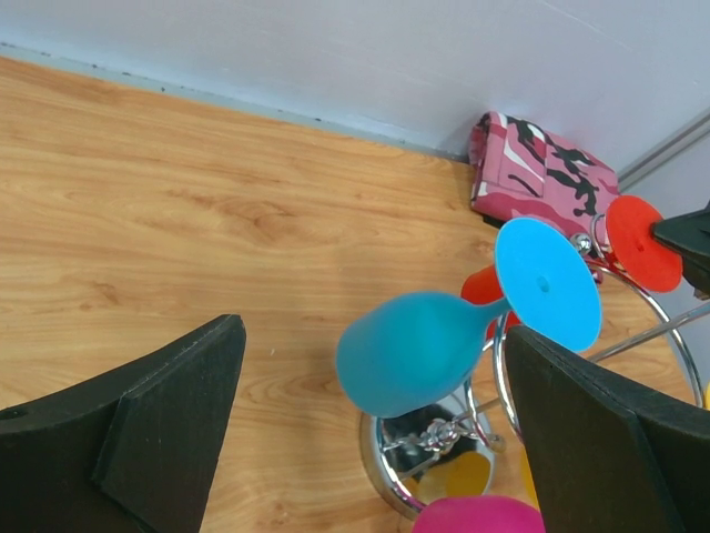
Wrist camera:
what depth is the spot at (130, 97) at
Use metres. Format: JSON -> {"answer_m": 0.501}
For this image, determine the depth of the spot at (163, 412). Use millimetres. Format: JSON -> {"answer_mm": 95}
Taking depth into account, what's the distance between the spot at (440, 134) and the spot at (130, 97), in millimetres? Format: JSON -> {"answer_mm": 425}
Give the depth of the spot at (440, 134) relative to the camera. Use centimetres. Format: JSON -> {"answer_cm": 72.2}
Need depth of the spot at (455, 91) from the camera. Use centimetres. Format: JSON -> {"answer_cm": 64.6}
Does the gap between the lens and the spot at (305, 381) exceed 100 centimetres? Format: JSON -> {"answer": false}
